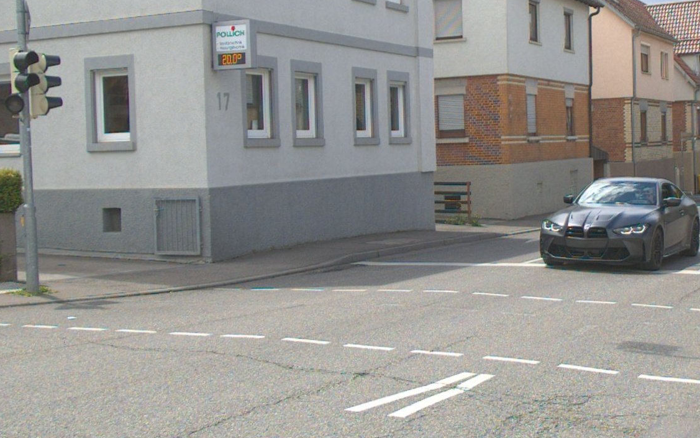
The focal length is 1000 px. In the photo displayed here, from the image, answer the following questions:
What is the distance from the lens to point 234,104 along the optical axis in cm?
1858

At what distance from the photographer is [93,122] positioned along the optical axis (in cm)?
1922

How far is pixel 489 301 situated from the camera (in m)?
11.9

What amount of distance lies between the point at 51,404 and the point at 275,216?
41.8 ft

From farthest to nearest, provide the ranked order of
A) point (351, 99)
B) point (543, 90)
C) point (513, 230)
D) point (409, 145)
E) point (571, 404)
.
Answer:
point (543, 90), point (513, 230), point (409, 145), point (351, 99), point (571, 404)

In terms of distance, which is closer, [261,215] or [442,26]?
[261,215]

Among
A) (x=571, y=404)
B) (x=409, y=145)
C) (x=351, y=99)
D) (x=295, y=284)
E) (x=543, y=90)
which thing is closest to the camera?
(x=571, y=404)

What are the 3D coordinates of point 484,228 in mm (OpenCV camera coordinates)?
(3678, 255, 27326)

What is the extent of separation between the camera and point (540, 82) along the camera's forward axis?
109 feet

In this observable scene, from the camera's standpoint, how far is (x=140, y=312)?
12.2 metres

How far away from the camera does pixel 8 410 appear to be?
22.2ft

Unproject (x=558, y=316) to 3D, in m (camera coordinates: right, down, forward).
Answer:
(2.21, 0.99, 10.55)

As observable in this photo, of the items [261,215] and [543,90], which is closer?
[261,215]

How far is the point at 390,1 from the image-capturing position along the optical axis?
78.7 ft

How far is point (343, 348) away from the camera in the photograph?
8811mm

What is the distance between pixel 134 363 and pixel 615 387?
380cm

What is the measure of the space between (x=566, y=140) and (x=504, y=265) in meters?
19.9

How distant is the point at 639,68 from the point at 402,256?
28738 mm

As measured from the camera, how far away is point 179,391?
7.15 metres

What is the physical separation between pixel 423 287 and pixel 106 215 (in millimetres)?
7855

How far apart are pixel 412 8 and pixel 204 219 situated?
936 cm

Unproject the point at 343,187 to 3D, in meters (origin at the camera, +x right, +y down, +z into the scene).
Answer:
(-0.14, -0.65, 21.83)

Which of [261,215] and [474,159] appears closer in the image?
[261,215]
